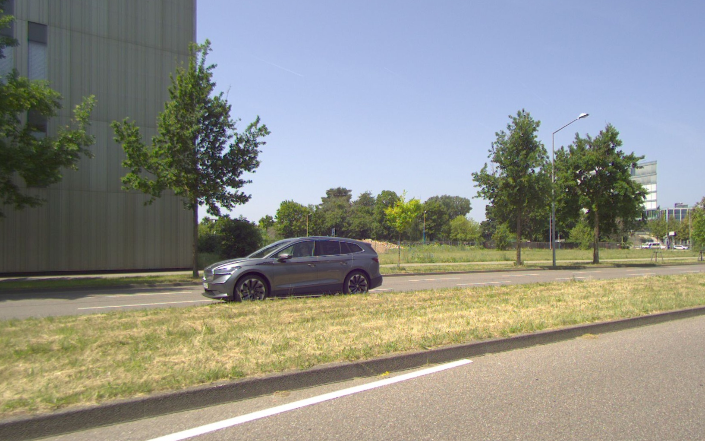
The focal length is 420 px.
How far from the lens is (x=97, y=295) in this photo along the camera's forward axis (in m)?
12.1

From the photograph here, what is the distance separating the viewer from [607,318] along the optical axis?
7027 mm

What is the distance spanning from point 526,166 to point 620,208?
1351 centimetres

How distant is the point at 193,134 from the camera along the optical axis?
58.6ft

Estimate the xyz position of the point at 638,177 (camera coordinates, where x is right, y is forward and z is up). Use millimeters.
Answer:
(21433, 31299, 3072)

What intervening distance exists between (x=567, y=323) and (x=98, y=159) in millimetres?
23709

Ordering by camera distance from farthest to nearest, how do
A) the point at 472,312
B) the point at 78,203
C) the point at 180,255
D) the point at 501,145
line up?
the point at 501,145 > the point at 180,255 > the point at 78,203 > the point at 472,312

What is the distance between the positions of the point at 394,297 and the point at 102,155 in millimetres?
20320

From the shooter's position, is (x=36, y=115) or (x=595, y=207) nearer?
(x=36, y=115)

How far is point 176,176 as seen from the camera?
722 inches

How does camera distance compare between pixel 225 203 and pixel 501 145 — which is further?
pixel 501 145

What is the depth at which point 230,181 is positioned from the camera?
1824 centimetres

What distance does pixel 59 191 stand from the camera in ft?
71.6

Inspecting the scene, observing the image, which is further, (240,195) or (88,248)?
(88,248)

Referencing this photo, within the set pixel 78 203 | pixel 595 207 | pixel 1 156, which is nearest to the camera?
pixel 1 156

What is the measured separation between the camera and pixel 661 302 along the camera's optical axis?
27.3ft

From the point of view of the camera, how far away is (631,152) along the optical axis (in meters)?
32.8

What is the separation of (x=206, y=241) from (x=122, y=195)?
1609 centimetres

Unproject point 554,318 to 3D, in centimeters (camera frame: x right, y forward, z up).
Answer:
(319, 658, -150)

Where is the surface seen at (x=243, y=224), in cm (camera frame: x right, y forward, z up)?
(-795, 3129, -29)

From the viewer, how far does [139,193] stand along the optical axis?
77.5 ft

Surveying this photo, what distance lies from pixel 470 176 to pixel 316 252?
2037 cm

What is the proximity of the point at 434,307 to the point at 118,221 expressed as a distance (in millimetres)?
20718
